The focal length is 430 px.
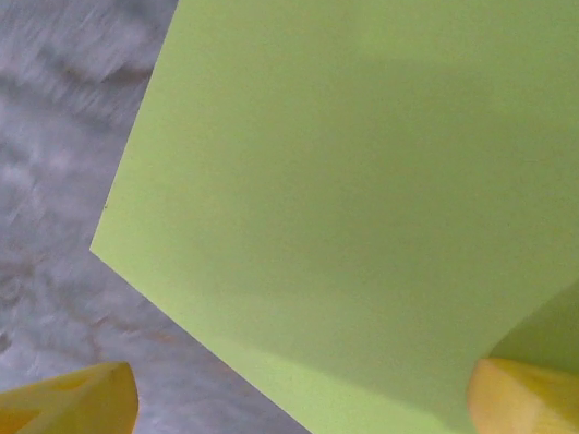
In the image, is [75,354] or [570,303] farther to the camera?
[75,354]

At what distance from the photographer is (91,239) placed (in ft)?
0.414

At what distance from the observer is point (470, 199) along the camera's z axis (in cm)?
8.2

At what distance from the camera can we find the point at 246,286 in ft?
0.352

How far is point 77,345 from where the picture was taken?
14.2 centimetres

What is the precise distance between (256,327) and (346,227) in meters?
0.037

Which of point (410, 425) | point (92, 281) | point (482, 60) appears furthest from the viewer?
point (92, 281)

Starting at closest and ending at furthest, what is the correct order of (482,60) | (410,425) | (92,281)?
(482,60) → (410,425) → (92,281)

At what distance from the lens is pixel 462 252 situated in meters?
0.085

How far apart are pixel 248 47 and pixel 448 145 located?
4.6cm

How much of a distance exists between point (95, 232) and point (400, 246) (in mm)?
87

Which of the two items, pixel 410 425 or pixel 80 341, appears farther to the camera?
pixel 80 341

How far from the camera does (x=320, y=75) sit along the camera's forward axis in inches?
3.40

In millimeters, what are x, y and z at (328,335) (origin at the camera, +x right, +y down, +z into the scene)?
(10, 29, 102)

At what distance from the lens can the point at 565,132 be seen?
0.073 m

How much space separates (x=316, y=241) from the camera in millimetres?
97

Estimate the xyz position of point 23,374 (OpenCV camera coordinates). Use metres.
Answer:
(-0.099, 0.059, 0.160)

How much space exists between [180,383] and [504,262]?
0.318ft

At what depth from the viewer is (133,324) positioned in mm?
129

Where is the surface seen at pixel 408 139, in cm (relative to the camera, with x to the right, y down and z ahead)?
(2.4, -1.5, 8.4)

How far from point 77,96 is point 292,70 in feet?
0.204

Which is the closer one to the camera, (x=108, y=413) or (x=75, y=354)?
(x=108, y=413)

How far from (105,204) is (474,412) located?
108 millimetres
